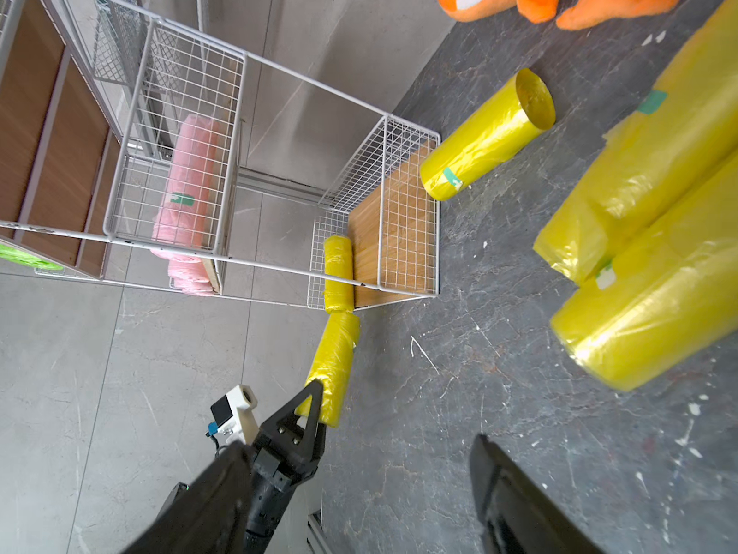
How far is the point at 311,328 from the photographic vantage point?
30.78 inches

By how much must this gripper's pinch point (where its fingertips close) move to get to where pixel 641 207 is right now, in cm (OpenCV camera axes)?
(13.9, -8.4, 6.3)

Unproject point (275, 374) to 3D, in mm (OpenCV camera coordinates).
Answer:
(-220, 212, 723)

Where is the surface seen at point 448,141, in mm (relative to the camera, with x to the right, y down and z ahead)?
(79, -127, 312)

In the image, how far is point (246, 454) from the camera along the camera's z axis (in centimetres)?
9.0

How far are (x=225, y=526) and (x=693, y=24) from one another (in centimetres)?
32.1

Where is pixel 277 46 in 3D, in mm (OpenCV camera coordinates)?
(-142, -332, 480)

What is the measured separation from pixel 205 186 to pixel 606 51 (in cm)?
34.8

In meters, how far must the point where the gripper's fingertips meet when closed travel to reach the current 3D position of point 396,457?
0.358

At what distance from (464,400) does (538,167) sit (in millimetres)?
215

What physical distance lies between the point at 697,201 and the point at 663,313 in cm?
4.9

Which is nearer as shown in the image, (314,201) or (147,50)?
(147,50)

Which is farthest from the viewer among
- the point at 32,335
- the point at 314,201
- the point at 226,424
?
the point at 314,201

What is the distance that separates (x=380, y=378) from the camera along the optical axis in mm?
472

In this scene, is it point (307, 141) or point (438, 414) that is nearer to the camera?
point (438, 414)

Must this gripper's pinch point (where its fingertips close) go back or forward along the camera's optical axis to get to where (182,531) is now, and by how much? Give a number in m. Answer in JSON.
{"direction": "back", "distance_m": 0.034}

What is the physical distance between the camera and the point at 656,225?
0.501 ft

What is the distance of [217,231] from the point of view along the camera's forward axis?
273mm

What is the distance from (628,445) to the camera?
18.8cm

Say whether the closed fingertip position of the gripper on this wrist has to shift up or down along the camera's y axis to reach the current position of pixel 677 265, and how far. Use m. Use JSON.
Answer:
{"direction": "up", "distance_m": 0.056}

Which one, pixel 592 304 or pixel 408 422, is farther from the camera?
pixel 408 422

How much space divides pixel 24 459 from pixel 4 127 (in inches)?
22.72

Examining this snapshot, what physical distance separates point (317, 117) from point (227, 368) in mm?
529

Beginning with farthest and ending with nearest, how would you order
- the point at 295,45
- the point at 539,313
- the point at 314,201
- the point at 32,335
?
the point at 314,201
the point at 32,335
the point at 295,45
the point at 539,313

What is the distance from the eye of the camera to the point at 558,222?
19.5cm

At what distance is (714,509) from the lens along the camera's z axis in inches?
6.05

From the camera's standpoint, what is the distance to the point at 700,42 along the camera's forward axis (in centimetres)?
14.5
